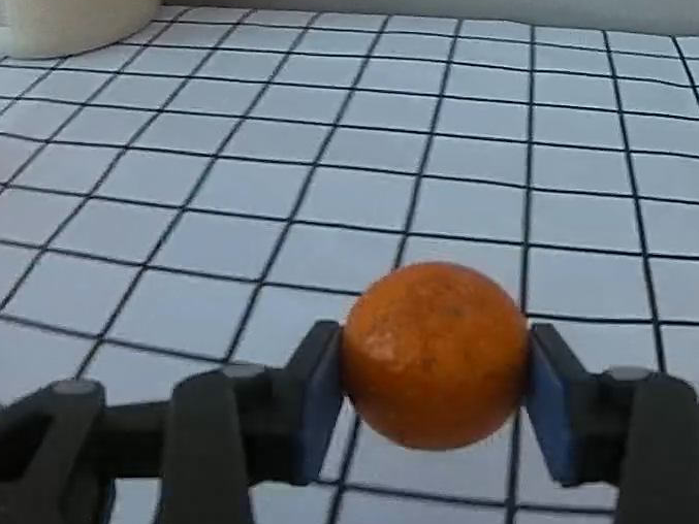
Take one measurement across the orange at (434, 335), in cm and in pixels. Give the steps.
True size ≈ 3.4 cm
Edges: (431, 449), (436, 262)
Size in pixels = √((436 - 431)² + (449 - 262)²) = 187 px
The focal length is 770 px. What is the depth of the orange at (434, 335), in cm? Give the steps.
Distance = focal length · true size / size in pixels = 770 · 3.4 / 187 = 14.0 cm
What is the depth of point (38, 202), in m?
0.31
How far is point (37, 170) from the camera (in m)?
0.33
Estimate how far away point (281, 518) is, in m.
0.19
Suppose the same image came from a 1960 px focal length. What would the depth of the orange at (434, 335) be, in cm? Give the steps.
Distance = focal length · true size / size in pixels = 1960 · 3.4 / 187 = 35.6 cm
